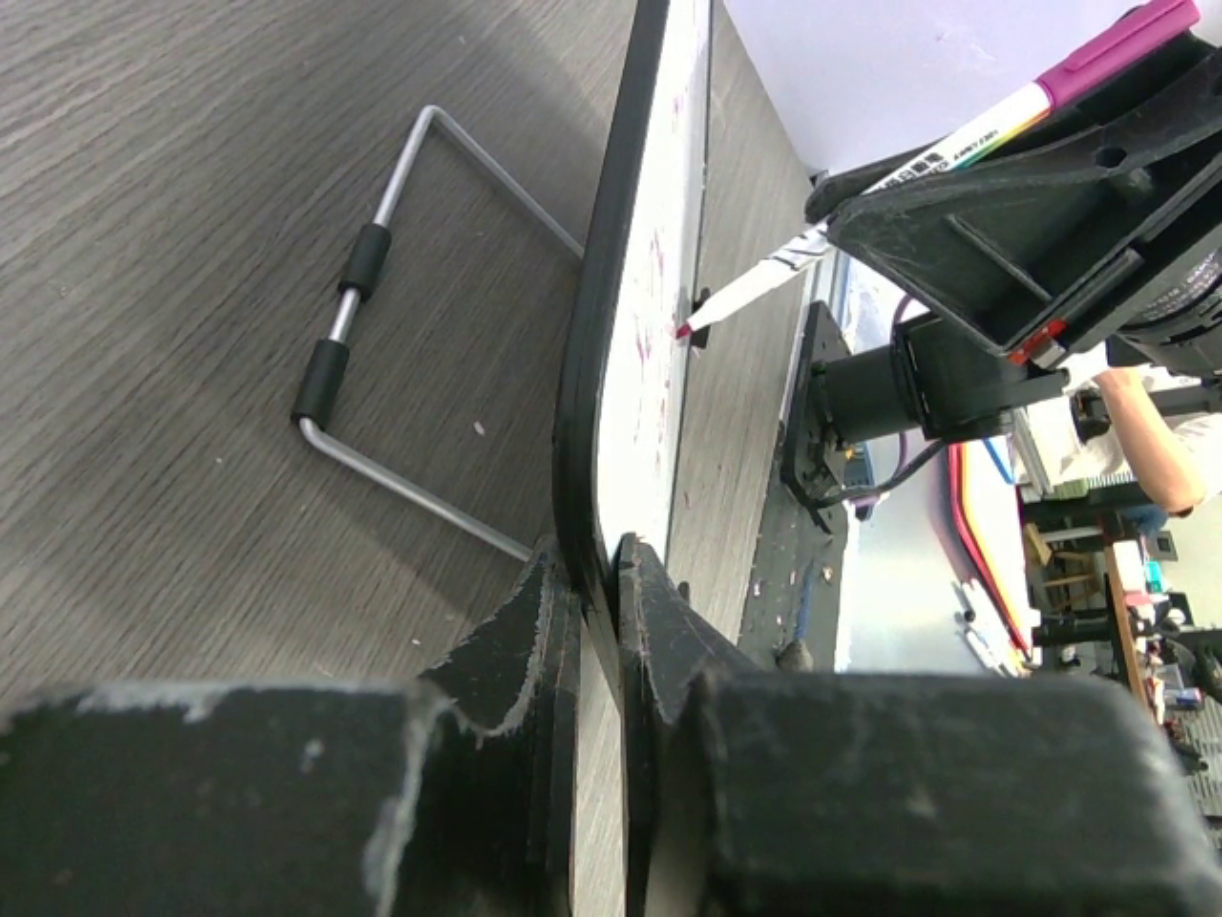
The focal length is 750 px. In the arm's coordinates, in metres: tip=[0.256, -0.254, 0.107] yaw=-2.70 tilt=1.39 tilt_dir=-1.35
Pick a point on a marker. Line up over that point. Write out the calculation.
Marker: at (1093, 56)
Spot straight below the gripper: (327, 618)
Error right in the picture: about 0.094 m
Error up in the picture: about 0.147 m
Picture right, in the arm's axes = (cos(yaw), sin(yaw)) = (cos(-2.70), sin(-2.70)) = (-0.904, -0.427)
Picture up, in the arm's axes = (-sin(yaw), cos(yaw)) = (0.427, -0.904)
Move = error right * picture right + error up * picture up = 0.094 * (-0.904, -0.427) + 0.147 * (0.427, -0.904) = (-0.022, -0.173) m
Goal = tip + move = (0.256, -0.254) + (-0.022, -0.173) = (0.234, -0.427) m
Distance to move = sqrt((-0.022)^2 + (-0.173)^2) = 0.174 m
Lined up already (within 0.02 m)? 0.174 >= 0.02, so no
